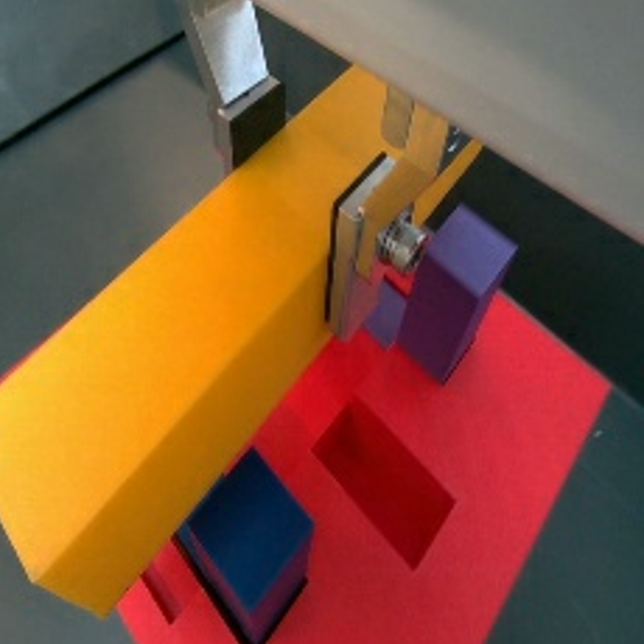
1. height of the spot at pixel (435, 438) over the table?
Relative to the table, the height of the spot at pixel (435, 438) is 5.3 centimetres.
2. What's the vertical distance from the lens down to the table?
The camera is 24.9 centimetres above the table.
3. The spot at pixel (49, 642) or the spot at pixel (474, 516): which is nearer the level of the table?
Of the spot at pixel (49, 642) and the spot at pixel (474, 516), the spot at pixel (49, 642) is lower.
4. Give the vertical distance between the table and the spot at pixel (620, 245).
The spot at pixel (620, 245) is 7.0 centimetres above the table.
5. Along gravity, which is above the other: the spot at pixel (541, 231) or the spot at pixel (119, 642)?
The one that's higher is the spot at pixel (541, 231).
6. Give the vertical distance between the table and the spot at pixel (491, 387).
The spot at pixel (491, 387) is 5.3 centimetres above the table.
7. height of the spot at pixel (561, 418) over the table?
Measured up from the table, the spot at pixel (561, 418) is at 5.4 centimetres.
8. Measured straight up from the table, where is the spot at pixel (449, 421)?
Relative to the table, the height of the spot at pixel (449, 421) is 5.3 centimetres.
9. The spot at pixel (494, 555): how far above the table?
The spot at pixel (494, 555) is 5.4 centimetres above the table.
